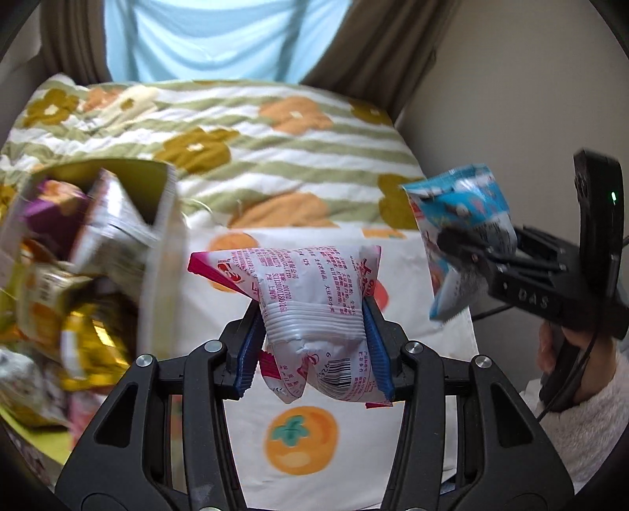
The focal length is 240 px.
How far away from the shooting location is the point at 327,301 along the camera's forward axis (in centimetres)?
8.8

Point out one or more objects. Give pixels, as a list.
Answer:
- wall (511,98)

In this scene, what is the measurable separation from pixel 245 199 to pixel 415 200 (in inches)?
18.68

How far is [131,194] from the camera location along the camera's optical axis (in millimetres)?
225

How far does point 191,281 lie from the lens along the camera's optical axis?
0.272m

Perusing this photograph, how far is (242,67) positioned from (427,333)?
1.420m

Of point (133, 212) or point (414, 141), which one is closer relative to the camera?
point (133, 212)

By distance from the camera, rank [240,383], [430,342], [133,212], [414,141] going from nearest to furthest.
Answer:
1. [240,383]
2. [133,212]
3. [430,342]
4. [414,141]

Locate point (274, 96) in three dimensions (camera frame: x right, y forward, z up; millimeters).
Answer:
(-163, 849, 588)

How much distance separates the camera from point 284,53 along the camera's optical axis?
3.313 ft

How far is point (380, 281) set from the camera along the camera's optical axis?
350mm

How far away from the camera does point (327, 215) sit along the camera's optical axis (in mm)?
632

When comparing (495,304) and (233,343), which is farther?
(495,304)

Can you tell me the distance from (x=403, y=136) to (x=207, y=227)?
3.599 feet

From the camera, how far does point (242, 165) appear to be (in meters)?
0.634

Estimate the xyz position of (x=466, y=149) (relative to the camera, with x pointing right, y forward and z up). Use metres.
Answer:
(0.604, 0.775, 0.365)

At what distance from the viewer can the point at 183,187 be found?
0.546 m

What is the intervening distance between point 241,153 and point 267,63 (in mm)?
813
